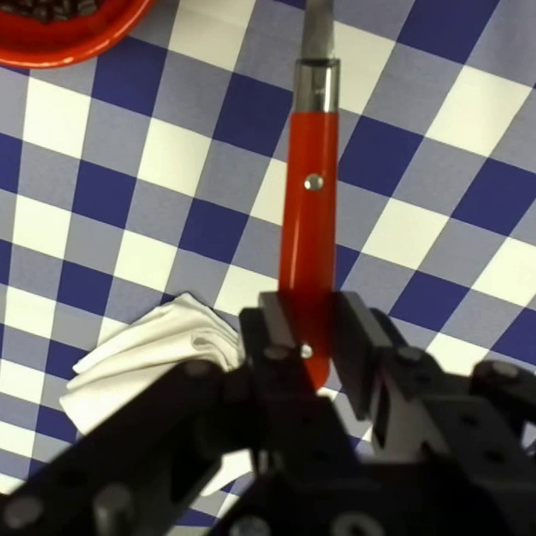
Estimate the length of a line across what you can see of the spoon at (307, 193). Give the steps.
Physical size: about 1.5 cm
Edges: (284, 192), (336, 195)
Size in pixels = sqrt((336 - 284)^2 + (195 - 192)^2) = 52 px
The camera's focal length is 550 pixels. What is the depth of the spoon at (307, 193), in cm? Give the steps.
Depth = focal length * physical size / size in pixels = 550 * 1.5 / 52 = 15.9 cm
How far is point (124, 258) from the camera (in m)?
0.41
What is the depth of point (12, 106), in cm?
35.8
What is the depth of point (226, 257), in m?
0.40
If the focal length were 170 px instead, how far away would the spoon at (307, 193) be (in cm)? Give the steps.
Depth = focal length * physical size / size in pixels = 170 * 1.5 / 52 = 4.9 cm
